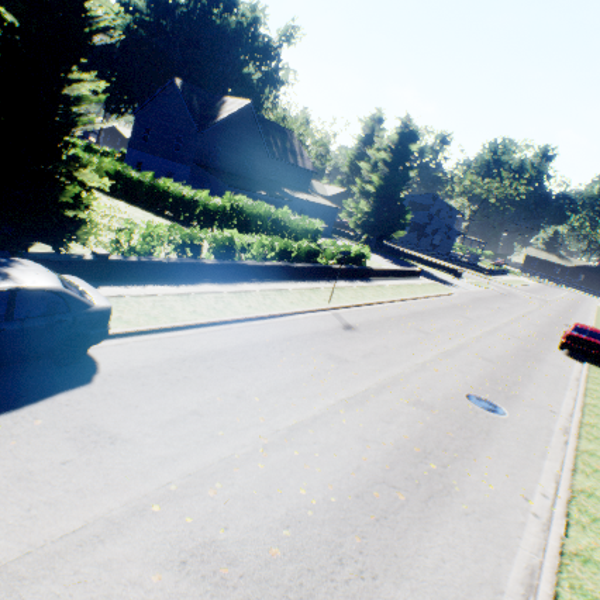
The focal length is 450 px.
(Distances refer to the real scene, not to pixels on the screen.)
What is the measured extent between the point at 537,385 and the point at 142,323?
47.6 feet

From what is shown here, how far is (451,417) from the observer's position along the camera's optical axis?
12287 mm

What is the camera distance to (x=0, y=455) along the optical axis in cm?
600

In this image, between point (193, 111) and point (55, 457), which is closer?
point (55, 457)

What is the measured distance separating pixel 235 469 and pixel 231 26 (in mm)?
59620

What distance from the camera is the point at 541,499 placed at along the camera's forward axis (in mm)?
9849

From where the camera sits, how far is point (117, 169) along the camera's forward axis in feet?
107

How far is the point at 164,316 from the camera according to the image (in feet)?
40.2

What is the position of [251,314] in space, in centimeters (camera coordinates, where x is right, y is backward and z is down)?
(-163, -1483, 41)

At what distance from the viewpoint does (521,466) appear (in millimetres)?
10936

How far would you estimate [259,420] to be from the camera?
903 centimetres

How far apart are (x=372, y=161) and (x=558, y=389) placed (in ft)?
189

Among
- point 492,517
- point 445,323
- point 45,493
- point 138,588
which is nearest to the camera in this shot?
point 138,588

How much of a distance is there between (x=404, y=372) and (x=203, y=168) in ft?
102

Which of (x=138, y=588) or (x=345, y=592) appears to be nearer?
(x=138, y=588)

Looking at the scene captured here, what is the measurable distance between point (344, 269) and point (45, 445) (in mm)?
21769

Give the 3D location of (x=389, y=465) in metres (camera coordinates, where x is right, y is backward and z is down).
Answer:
(1.63, -9.08, 3.03)

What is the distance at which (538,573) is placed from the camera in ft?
25.1

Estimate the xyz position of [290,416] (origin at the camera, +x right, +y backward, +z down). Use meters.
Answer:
(-0.23, -9.59, 2.31)

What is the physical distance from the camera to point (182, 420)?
8158 mm

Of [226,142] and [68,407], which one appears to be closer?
[68,407]

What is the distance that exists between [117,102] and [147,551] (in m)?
58.6

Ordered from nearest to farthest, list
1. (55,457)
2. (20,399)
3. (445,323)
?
(55,457)
(20,399)
(445,323)
